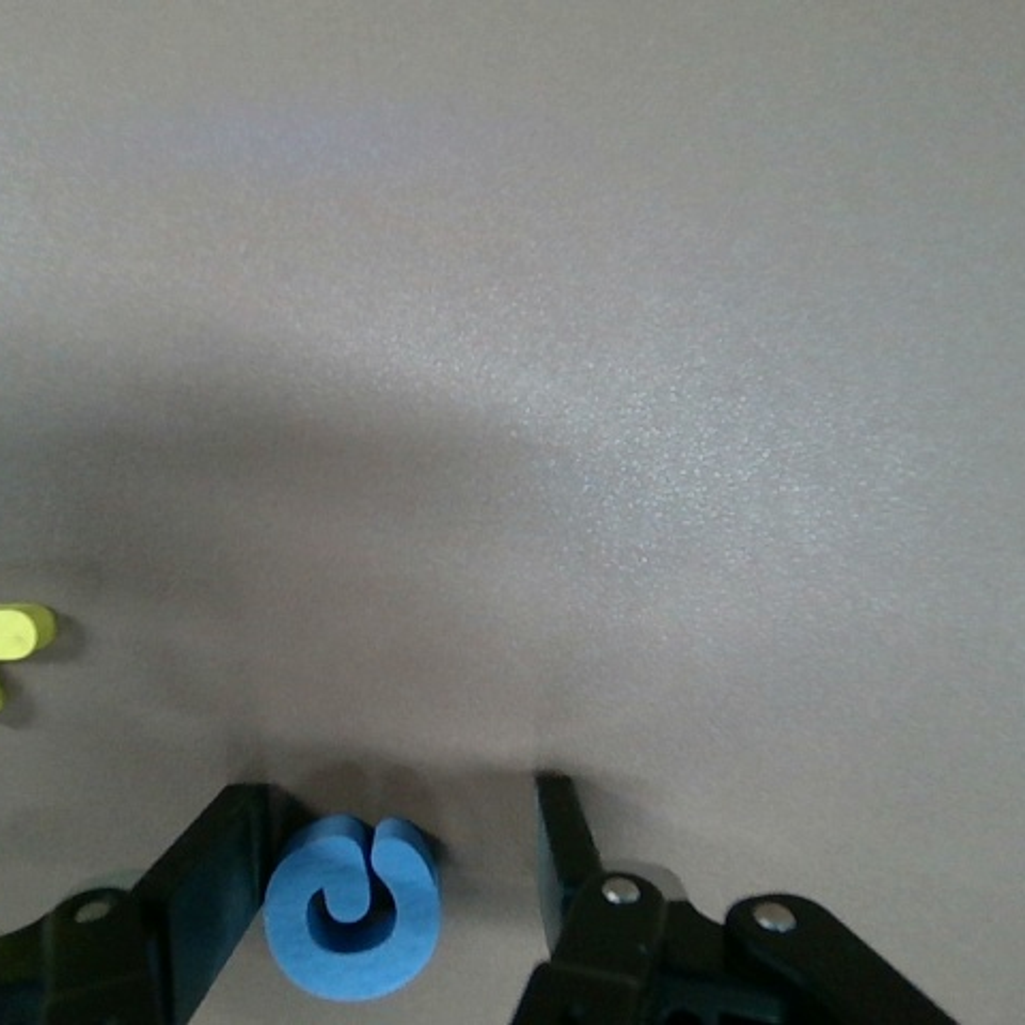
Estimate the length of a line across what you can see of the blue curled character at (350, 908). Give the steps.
True size ≈ 3.0 cm
Opposite edges: (263, 908), (440, 908)
Size in the image = 440 - 263 = 177 px
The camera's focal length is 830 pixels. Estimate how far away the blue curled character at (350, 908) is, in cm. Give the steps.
Depth = focal length · true size / size in the image = 830 · 3.0 / 177 = 14.1 cm
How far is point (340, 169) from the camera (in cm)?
14.1
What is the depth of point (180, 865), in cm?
12.5
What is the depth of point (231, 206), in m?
0.14
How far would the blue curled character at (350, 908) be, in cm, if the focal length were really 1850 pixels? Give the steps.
Depth = focal length · true size / size in the image = 1850 · 3.0 / 177 = 31.4 cm
